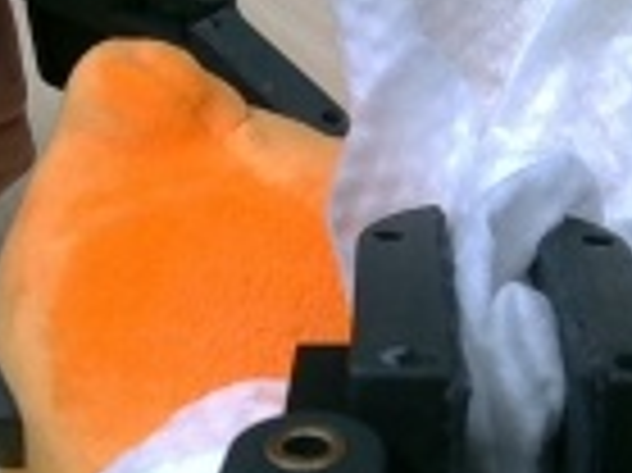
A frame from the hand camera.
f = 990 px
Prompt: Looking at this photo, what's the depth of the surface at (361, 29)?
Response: 10.8cm

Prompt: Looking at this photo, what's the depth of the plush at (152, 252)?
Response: 11.9cm

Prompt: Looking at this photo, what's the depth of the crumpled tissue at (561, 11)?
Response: 10.2cm

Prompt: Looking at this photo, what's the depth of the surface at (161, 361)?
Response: 11.1cm

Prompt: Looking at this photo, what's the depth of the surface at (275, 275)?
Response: 11.5cm

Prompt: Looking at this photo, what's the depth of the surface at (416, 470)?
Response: 7.4cm

